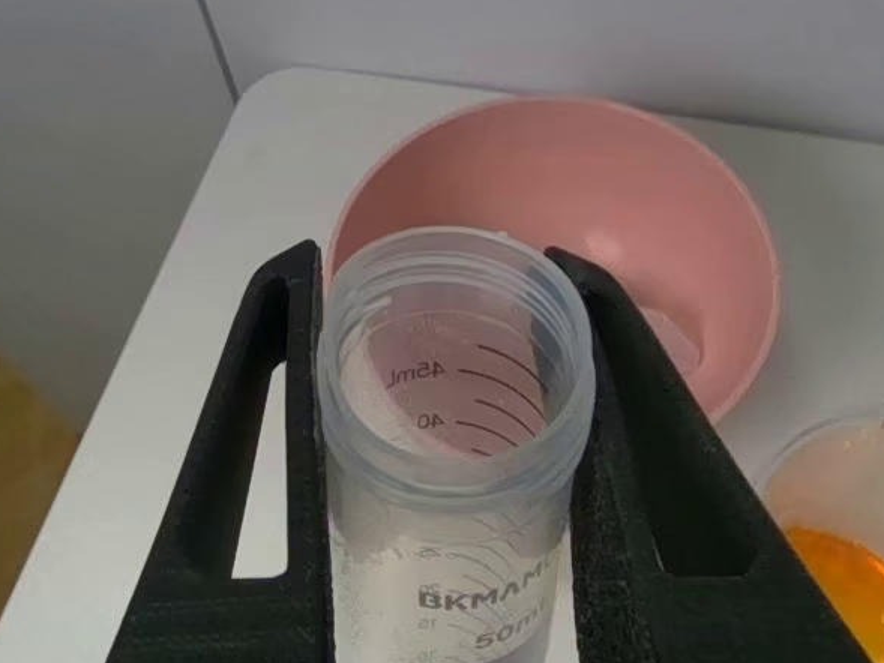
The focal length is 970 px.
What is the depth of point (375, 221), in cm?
36.3
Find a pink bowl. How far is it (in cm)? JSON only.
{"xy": [566, 173], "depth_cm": 37.6}
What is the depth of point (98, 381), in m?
1.05
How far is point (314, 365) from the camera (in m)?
0.11
